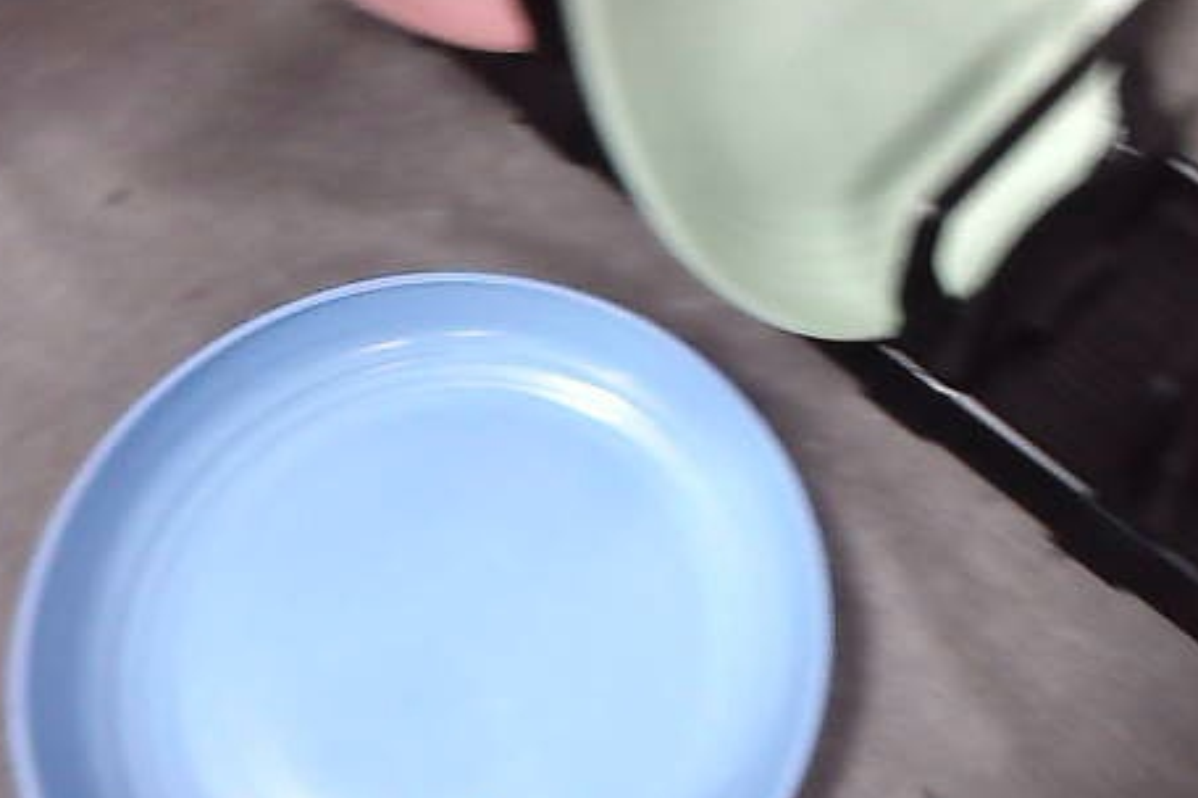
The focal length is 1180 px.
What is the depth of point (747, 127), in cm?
29.5
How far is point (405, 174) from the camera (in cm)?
36.4
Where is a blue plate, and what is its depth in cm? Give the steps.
Pixel: (445, 547)
Endpoints: (24, 596), (823, 705)
Apparent size = sqrt((823 - 24)^2 + (705 - 596)^2) = 806 px
Physical size: about 20.0 cm
Distance = focal length * physical size / apparent size = 1180 * 20.0 / 806 = 29.3 cm
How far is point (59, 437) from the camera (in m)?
0.34
